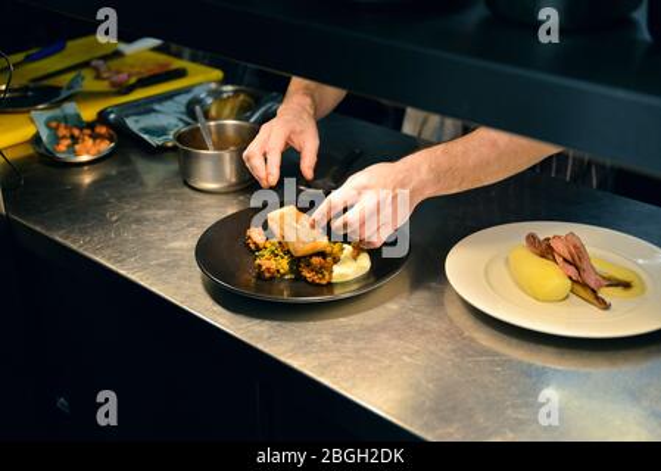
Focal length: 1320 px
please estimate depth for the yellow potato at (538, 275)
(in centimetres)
about 167.0 cm
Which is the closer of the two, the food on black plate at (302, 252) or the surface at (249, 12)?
the surface at (249, 12)
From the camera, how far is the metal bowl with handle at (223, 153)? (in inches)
about 78.6 in
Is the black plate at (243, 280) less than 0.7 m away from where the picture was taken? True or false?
false
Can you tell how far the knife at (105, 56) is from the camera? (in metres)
about 2.583 m
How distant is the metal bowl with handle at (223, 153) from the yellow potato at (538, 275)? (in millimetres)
about 564 mm
